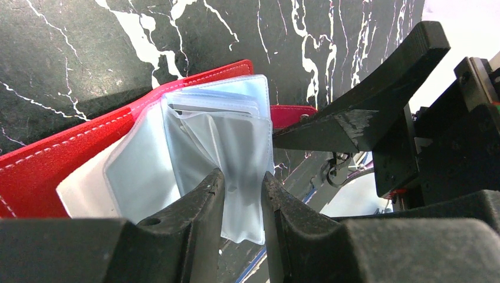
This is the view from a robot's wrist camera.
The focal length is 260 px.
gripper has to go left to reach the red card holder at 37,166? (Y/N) Y.
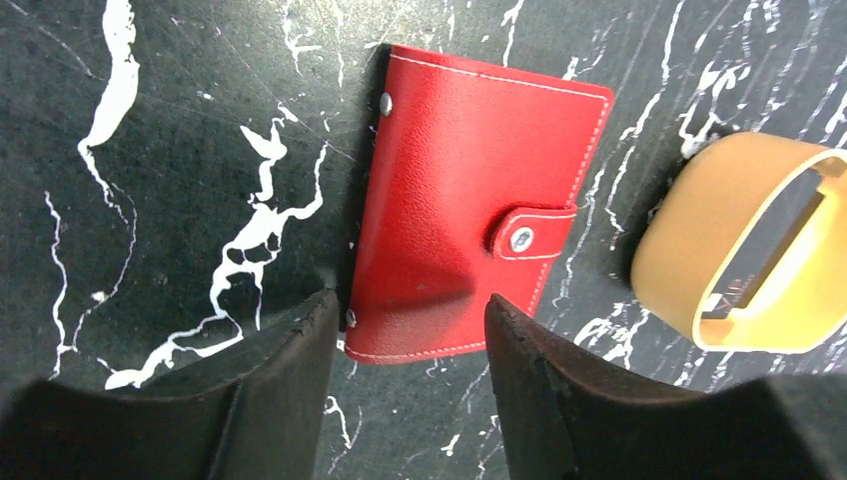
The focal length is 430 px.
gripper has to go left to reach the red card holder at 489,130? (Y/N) N.
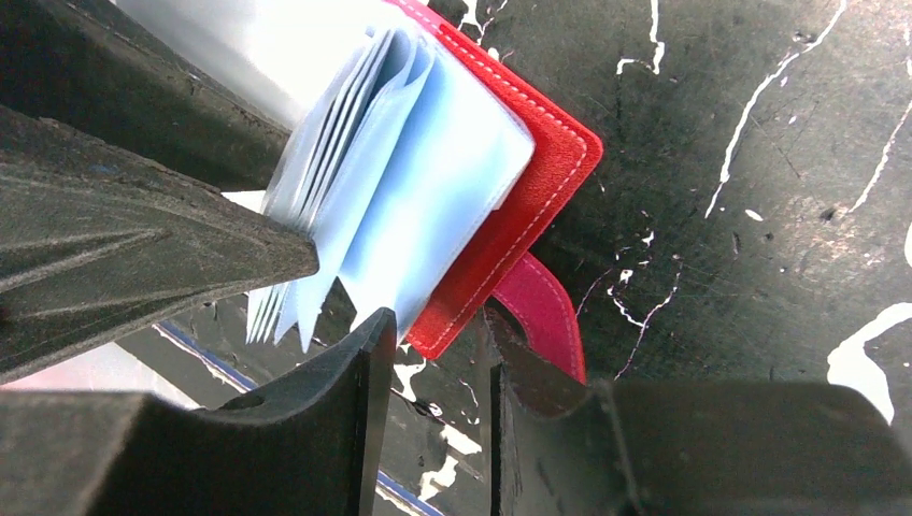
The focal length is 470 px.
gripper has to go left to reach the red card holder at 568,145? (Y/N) N.
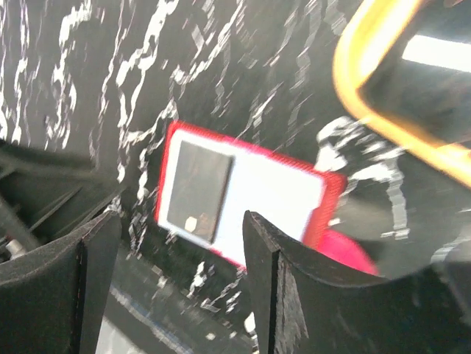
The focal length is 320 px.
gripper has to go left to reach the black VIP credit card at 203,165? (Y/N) N.
